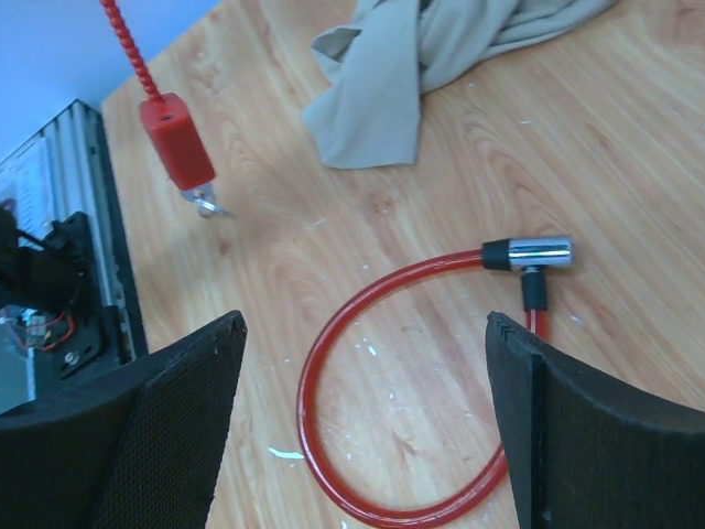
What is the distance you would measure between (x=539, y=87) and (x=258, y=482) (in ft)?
1.28

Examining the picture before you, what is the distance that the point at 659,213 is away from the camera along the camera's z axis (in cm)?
30.5

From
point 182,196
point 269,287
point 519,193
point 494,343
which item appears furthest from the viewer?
point 182,196

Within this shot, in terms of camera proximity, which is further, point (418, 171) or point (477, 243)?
point (418, 171)

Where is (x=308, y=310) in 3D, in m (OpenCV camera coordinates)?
(-0.037, 0.039, 0.412)

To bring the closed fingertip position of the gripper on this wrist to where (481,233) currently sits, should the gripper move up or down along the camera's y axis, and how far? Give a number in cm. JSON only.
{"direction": "up", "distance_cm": 4.3}

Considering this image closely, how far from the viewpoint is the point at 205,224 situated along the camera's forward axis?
506 millimetres

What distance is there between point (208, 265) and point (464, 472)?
12.22 inches

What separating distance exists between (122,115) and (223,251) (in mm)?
306

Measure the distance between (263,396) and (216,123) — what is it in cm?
31.9

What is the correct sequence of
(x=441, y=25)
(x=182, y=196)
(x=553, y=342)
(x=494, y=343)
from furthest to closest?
(x=182, y=196) > (x=441, y=25) > (x=553, y=342) > (x=494, y=343)

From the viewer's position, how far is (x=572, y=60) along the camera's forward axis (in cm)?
37.1

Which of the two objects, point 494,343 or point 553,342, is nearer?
point 494,343

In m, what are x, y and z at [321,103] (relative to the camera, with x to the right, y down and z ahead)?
(-0.029, -0.153, 0.450)

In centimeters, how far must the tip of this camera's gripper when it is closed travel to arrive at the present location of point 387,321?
22.8

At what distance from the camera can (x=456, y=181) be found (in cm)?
38.5

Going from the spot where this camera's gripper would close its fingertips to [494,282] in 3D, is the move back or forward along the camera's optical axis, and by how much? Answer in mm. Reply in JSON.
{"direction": "forward", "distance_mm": 195}

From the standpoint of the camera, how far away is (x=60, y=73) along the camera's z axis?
0.67 meters

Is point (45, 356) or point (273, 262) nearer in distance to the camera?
point (273, 262)

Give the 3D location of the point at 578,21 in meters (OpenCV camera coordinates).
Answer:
(0.185, -0.198, 0.371)

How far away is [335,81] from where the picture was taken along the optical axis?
1.553 ft

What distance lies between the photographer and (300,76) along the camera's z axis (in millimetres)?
512

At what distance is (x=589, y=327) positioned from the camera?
0.30 meters

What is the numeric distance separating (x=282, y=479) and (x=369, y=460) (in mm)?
76

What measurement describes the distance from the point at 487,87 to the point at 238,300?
0.965ft

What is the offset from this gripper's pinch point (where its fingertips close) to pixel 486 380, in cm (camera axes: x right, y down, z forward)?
(8.9, 6.2, 17.6)

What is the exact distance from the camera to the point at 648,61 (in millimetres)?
341
